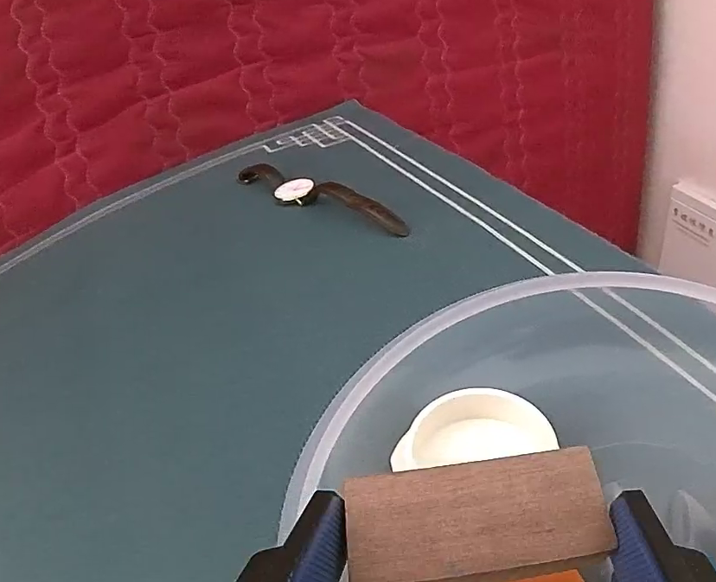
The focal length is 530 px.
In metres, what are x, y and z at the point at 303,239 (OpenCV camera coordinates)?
(-0.035, -0.033, 0.341)

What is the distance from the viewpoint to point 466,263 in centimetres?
29.0

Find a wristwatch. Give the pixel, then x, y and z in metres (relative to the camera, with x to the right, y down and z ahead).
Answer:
[294,190], at (-0.048, -0.073, 0.385)

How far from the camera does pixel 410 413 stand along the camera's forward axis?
192 millimetres

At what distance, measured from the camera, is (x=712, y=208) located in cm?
67.9

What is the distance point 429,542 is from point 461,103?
0.563 meters

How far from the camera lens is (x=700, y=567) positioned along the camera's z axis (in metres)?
0.068

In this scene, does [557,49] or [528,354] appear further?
[557,49]

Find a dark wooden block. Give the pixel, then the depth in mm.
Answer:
(476, 528), 101 mm

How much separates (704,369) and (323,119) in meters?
0.425

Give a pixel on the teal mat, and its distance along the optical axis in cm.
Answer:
(48, 446), 24.2 cm

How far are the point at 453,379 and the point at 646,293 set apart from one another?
0.293ft

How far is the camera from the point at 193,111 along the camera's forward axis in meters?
0.486

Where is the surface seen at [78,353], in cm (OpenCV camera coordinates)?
(-17.5, 3.1, 29.9)

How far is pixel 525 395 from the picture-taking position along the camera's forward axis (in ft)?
0.675

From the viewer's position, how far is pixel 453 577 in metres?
0.094

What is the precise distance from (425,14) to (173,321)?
0.419 meters

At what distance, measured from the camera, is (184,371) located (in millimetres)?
265

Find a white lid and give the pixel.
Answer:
(476, 438)

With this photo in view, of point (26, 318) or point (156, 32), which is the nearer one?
point (26, 318)
